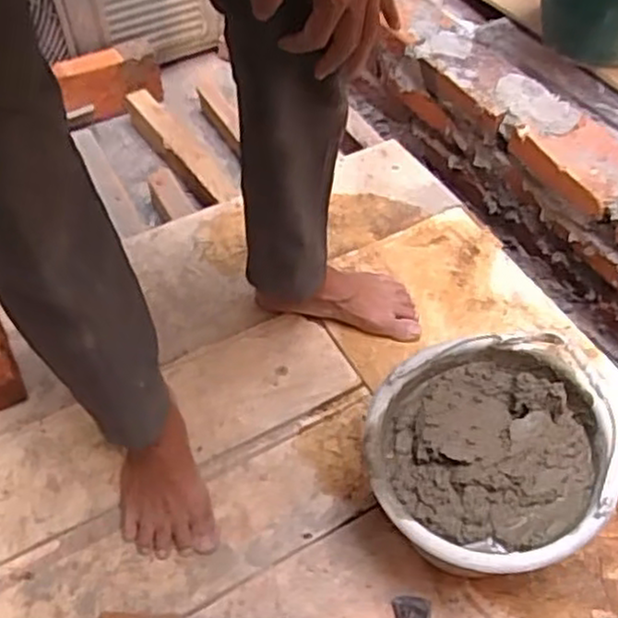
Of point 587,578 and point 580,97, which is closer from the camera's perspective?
point 587,578

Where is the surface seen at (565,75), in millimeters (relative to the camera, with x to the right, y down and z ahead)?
(415, -375, 1173)

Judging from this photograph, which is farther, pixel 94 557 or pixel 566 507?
pixel 94 557

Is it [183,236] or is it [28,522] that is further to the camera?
[183,236]

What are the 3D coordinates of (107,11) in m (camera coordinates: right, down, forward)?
(-0.337, -0.499, 1.300)

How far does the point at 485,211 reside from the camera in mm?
1173

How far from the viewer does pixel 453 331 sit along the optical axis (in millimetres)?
978

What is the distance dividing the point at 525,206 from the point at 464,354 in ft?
1.345

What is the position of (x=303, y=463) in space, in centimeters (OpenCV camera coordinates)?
(-0.7, 18.7, 87.0)

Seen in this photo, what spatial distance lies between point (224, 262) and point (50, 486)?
39.0 centimetres

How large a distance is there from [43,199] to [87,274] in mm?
78

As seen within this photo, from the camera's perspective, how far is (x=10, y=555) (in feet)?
2.637

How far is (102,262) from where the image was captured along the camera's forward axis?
63.5 centimetres

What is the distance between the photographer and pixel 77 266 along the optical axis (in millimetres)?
593

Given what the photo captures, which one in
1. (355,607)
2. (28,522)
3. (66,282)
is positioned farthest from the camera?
(28,522)

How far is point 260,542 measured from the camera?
80.7 centimetres

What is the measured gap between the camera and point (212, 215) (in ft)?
3.702

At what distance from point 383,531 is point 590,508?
0.802ft

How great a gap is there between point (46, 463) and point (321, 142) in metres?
0.491

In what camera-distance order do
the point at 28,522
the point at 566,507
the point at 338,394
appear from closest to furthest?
the point at 566,507, the point at 28,522, the point at 338,394

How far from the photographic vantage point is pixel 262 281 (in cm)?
90.6

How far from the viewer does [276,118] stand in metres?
0.713

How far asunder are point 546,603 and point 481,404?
0.225m
